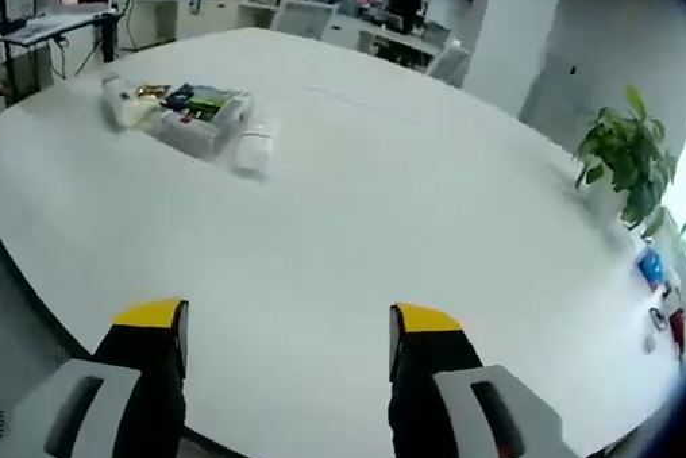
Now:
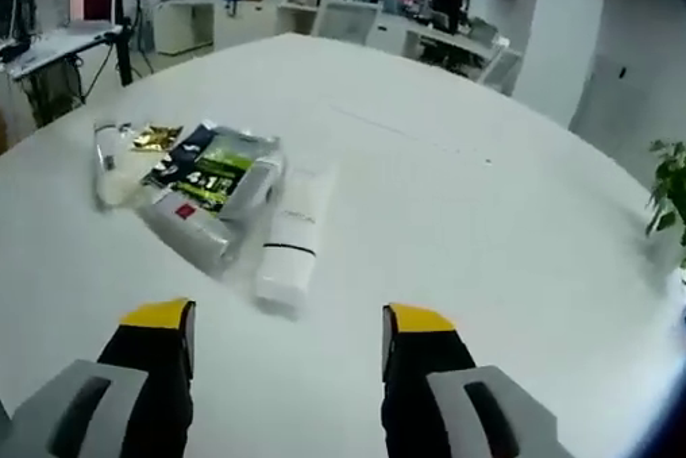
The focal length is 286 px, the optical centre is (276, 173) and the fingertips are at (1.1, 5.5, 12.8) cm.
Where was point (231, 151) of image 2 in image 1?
[212, 98]
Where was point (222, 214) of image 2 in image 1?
[210, 123]
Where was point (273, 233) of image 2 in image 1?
[247, 130]
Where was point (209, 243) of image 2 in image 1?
[203, 136]
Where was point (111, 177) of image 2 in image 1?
[127, 105]
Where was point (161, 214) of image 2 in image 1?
[168, 123]
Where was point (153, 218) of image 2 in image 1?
[159, 131]
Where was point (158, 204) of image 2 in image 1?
[166, 118]
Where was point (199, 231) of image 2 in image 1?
[196, 129]
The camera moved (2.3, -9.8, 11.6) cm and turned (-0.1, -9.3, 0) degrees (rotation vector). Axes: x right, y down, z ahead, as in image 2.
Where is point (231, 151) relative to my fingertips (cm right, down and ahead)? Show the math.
Same point in image 1: (212, 98)
Lens distortion: too large to triangulate
Depth by eye ≈ 34.3 cm
Right of the camera = (x - centre x) * depth / focal length = (231 - 276) * 34.3 / 286 = -5.4 cm
Down from the camera = (y - centre y) * depth / focal length = (151 - 173) * 34.3 / 286 = -2.6 cm
From the fingertips = (right, down, depth) - fingertips = (-5.4, -2.6, 34.3) - (1.1, 5.5, 12.8) = (-6.5, -8.1, 21.5) cm
Would the fingertips close on that exact spot? no
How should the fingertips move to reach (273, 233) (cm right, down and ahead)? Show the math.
Same point in image 1: (247, 130)
Lens distortion: small
With the camera's turn undone = (247, 130) rotated by (0.1, 9.3, 0) degrees = (294, 130)
Shift in y = 130 - 233 = -103 px
Pixels from centre = 130 - 173 = -43 px
Depth = (focal length * move down - pixels from centre * move ahead) / shift = (286 * (-9.8) - (-43) * 11.6) / (-103) = (-2802.8 - (-498.8)) / (-103) = -2304 / (-103) = 22.4 cm
Right of the camera = (x - centre x) * depth / focal length = (273 - 276) * 22.4 / 286 = -0.2 cm
Down from the camera = (y - centre y) * depth / focal length = (233 - 173) * 22.4 / 286 = 4.7 cm
From the fingertips = (right, down, depth) - fingertips = (-0.2, 4.7, 22.4) - (1.1, 5.5, 12.8) = (-1.3, -0.8, 9.6) cm
Would the fingertips close on that exact spot? no
